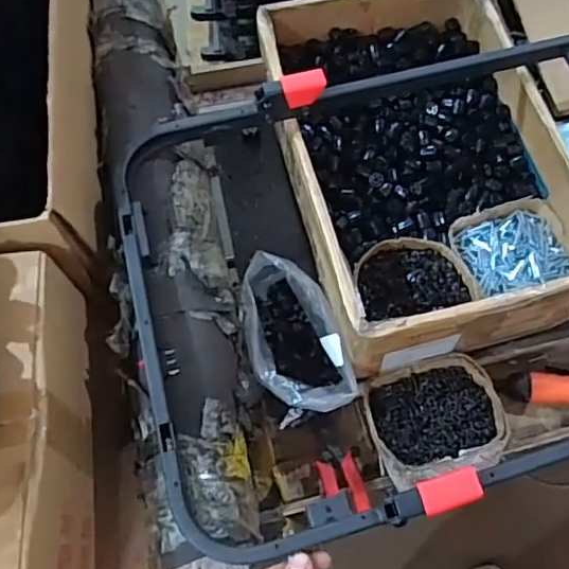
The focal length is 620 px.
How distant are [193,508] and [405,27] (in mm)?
768

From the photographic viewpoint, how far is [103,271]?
2.469 ft

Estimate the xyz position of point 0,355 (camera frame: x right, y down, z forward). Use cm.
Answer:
(-26.9, 6.6, 62.2)

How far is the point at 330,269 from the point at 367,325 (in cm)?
9.3

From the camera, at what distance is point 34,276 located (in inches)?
25.30

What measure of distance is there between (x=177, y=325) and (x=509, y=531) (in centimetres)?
101.4

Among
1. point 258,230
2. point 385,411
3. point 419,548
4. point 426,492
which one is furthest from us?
point 419,548

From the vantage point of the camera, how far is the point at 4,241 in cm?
64.8

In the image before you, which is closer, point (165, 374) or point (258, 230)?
point (165, 374)

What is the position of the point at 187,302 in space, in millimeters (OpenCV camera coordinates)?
(-106, 18, 697)

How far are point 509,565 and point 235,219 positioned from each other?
0.95 meters

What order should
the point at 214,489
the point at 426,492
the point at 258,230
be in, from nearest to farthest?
the point at 426,492 → the point at 214,489 → the point at 258,230

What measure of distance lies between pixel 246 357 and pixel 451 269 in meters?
0.30

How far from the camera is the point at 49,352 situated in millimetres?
628

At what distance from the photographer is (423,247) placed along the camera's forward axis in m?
0.84

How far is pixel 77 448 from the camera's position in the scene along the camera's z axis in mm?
657

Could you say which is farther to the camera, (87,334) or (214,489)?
(87,334)

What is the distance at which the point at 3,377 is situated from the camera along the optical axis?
0.61m

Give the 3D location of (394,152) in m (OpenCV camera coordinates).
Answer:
(0.163, -0.196, 0.886)

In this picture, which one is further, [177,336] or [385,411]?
[385,411]

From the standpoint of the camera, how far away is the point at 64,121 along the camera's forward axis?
2.355 ft

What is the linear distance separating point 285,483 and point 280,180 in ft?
1.49

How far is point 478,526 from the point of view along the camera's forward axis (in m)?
1.33
